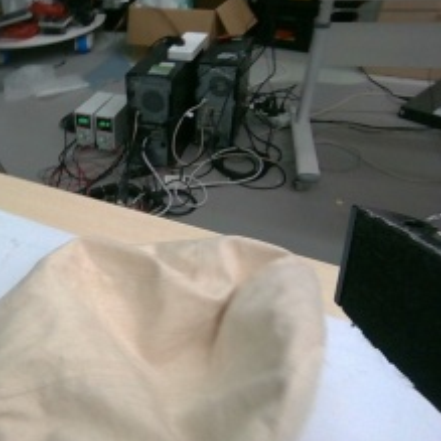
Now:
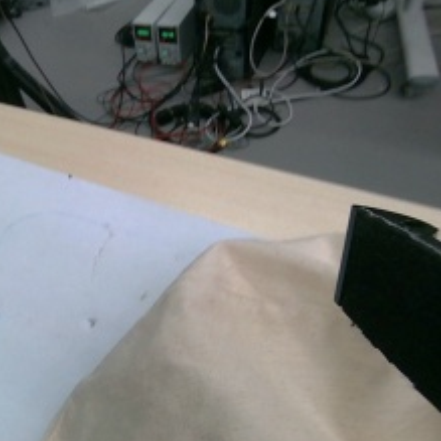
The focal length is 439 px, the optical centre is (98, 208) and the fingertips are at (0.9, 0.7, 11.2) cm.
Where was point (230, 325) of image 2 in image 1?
[76, 284]
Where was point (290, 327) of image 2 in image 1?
[117, 289]
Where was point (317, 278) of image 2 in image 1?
[134, 259]
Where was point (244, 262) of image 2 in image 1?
[93, 251]
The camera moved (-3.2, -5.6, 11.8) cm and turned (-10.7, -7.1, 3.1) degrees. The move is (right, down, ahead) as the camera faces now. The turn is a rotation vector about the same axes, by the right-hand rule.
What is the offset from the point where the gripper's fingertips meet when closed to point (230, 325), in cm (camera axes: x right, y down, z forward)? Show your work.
Same point in image 1: (76, 284)
Lens distortion: small
Without the rotation = (76, 284) rotated by (10.7, 7.1, -3.1) degrees = (132, 201)
Shift in y = 201 - 325 = -124 px
Pixels from centre = 201 - 208 = -7 px
Depth = (focal length * move down - pixels from centre * move ahead) / shift = (439 * (-5.6) - (-7) * 11.8) / (-124) = (-2458.4 - (-82.6)) / (-124) = -2375.8 / (-124) = 19.2 cm
Right of the camera = (x - centre x) * depth / focal length = (230 - 98) * 19.2 / 439 = 5.8 cm
Down from the camera = (y - centre y) * depth / focal length = (325 - 208) * 19.2 / 439 = 5.1 cm
Offset = (right, down, depth) - fingertips = (5.8, 5.1, 19.2) - (0.9, 0.7, 11.2) = (4.9, 4.4, 8.0) cm
Between the fingers? no
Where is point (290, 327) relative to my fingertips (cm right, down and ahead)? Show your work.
Same point in image 1: (117, 289)
Lens distortion: small
Without the rotation = (117, 289) rotated by (10.7, 7.1, -3.1) degrees = (174, 204)
Shift in y = 204 - 327 = -123 px
Pixels from centre = 204 - 208 = -4 px
Depth = (focal length * move down - pixels from centre * move ahead) / shift = (439 * (-5.6) - (-4) * 11.8) / (-123) = (-2458.4 - (-47.2)) / (-123) = -2411.2 / (-123) = 19.6 cm
Right of the camera = (x - centre x) * depth / focal length = (290 - 98) * 19.6 / 439 = 8.6 cm
Down from the camera = (y - centre y) * depth / focal length = (327 - 208) * 19.6 / 439 = 5.3 cm
Offset = (right, down, depth) - fingertips = (8.6, 5.3, 19.6) - (0.9, 0.7, 11.2) = (7.7, 4.6, 8.4) cm
Between the fingers? no
